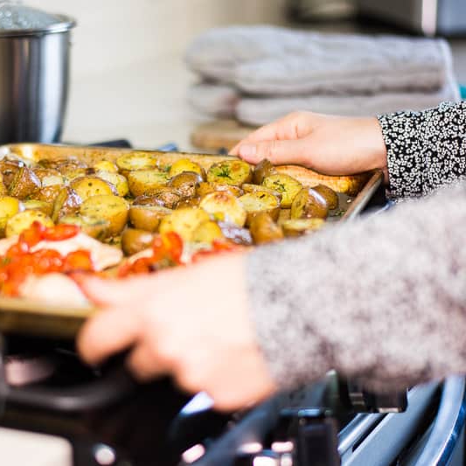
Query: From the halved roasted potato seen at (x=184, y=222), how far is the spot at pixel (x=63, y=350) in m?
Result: 0.14 m
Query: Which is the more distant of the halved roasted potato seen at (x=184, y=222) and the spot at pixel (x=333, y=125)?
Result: the spot at pixel (x=333, y=125)
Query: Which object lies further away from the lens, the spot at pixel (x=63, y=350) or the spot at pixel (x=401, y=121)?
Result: the spot at pixel (x=401, y=121)
